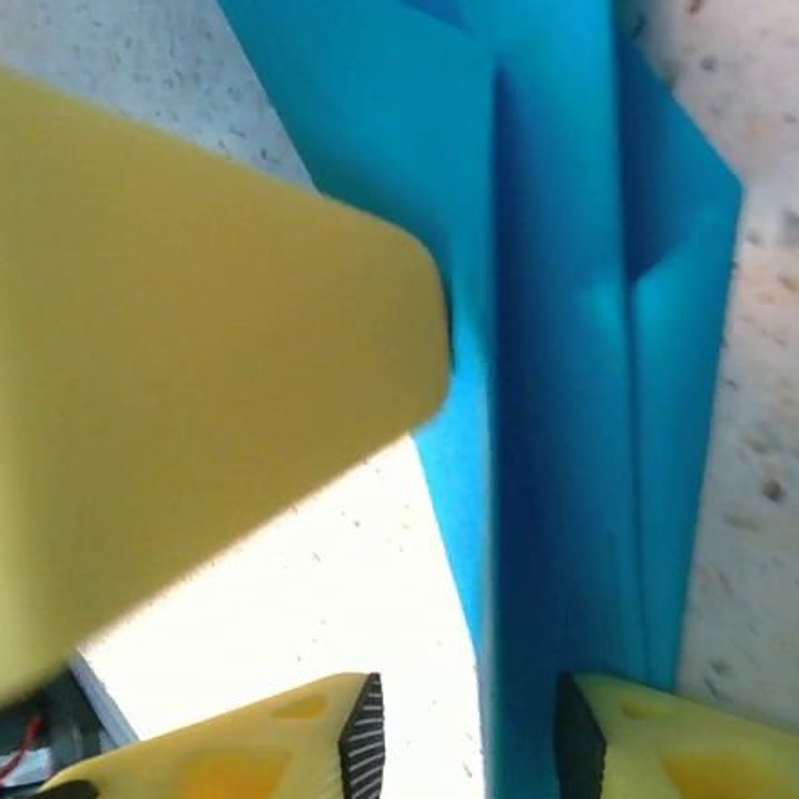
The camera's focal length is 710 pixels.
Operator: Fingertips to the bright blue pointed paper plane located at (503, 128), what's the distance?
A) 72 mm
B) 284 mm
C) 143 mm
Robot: A) 72 mm
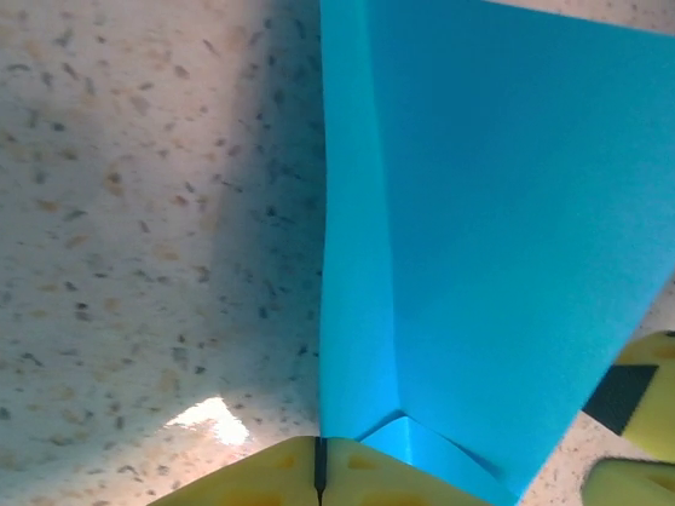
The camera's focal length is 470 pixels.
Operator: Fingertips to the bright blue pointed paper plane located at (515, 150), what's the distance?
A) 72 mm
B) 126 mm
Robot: A) 72 mm
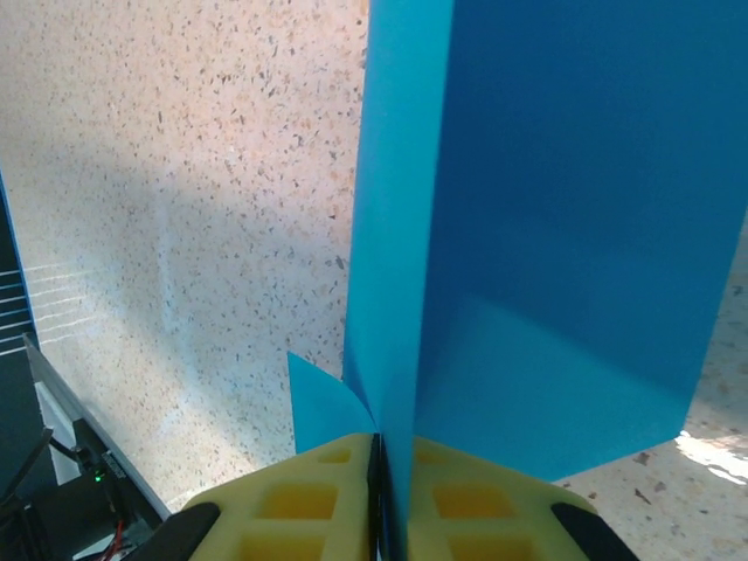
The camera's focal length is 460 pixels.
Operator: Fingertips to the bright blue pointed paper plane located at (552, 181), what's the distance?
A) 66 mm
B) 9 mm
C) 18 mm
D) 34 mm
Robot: A) 66 mm
